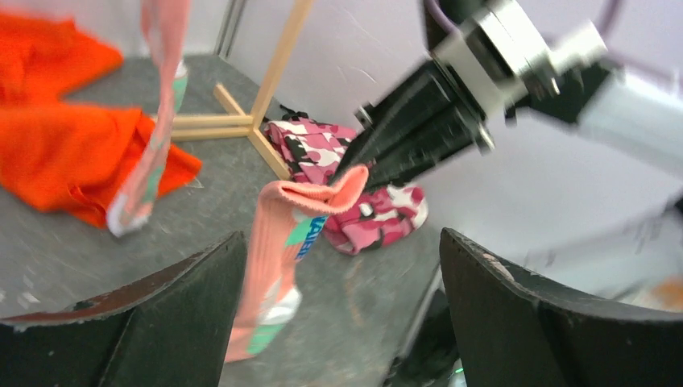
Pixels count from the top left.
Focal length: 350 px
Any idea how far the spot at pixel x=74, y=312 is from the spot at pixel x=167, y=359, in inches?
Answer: 0.9 inches
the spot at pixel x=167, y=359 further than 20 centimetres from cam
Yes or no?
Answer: no
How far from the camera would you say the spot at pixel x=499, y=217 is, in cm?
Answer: 73.6 centimetres
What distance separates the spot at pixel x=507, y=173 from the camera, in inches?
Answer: 27.4 inches
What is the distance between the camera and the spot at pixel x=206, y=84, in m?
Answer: 0.725 metres
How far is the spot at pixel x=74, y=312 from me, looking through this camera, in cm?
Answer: 7.0 centimetres
